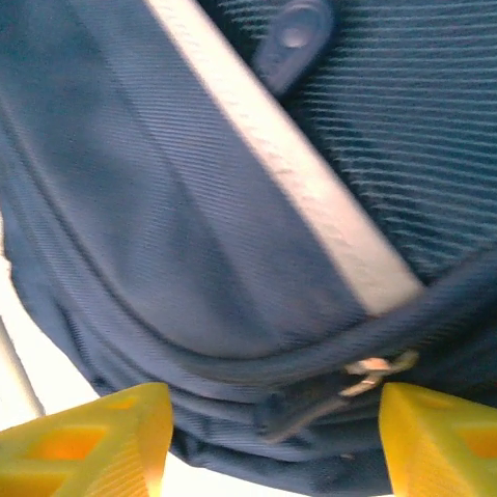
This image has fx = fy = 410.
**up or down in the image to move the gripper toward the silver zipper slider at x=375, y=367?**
up

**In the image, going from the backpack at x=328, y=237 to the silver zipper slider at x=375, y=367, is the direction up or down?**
down

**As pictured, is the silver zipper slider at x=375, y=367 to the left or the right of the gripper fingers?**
right

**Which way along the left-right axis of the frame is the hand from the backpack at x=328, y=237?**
left

